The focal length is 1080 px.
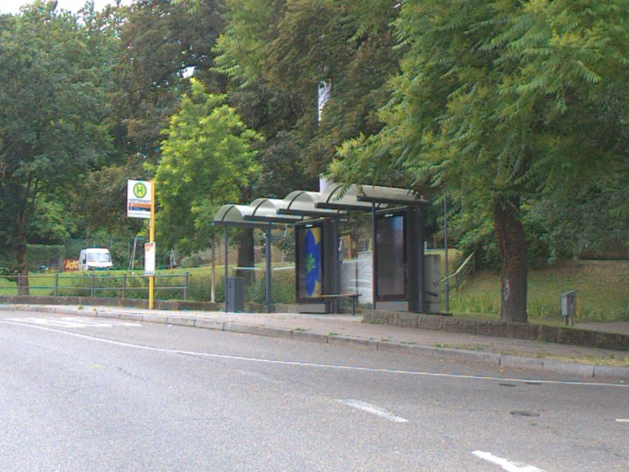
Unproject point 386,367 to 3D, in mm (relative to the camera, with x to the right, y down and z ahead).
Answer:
(988, 1742, 15056)

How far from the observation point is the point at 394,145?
18.1 m

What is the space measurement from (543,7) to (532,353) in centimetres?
531

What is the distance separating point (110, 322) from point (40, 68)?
1452cm

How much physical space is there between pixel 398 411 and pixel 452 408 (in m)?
0.61

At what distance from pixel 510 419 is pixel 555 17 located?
389cm

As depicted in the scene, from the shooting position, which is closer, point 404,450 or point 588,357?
point 404,450

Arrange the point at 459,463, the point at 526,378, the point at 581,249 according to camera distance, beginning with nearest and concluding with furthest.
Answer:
the point at 459,463
the point at 526,378
the point at 581,249

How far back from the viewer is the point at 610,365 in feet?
48.3

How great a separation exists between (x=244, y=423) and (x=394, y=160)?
8.75 metres

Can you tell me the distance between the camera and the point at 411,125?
17141mm

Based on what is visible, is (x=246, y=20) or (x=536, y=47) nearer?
(x=536, y=47)

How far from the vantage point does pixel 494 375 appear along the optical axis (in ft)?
47.9

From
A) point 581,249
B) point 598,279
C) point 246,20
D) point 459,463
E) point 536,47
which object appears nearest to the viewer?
point 459,463

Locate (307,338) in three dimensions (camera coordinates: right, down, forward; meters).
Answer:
(-0.13, 1.78, 19.72)

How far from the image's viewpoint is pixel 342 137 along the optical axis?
20247mm

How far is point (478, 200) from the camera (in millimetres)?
16630

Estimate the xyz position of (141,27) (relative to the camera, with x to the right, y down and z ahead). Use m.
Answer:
(-7.57, -8.72, 46.74)

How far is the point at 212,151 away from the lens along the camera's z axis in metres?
34.0

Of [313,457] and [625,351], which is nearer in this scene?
[313,457]

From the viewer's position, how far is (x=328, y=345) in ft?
61.5

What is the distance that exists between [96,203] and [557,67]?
39.2m

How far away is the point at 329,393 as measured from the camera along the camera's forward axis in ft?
39.5
